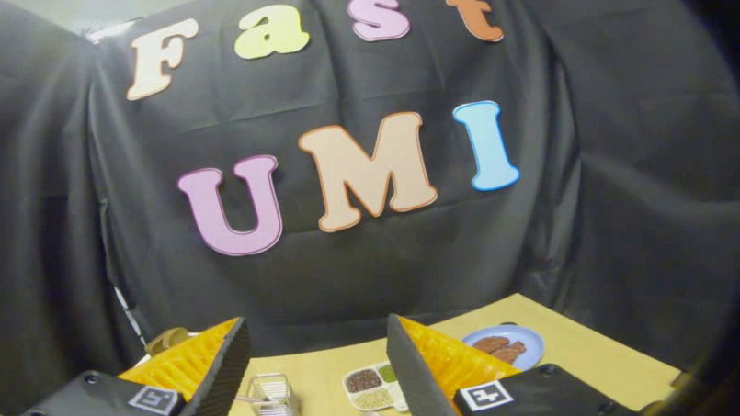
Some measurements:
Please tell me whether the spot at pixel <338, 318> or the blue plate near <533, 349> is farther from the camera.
The spot at pixel <338, 318>
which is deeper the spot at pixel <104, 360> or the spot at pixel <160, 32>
The spot at pixel <160, 32>
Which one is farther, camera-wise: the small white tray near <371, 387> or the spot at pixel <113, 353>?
The spot at pixel <113, 353>
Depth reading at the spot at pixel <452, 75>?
0.863 metres
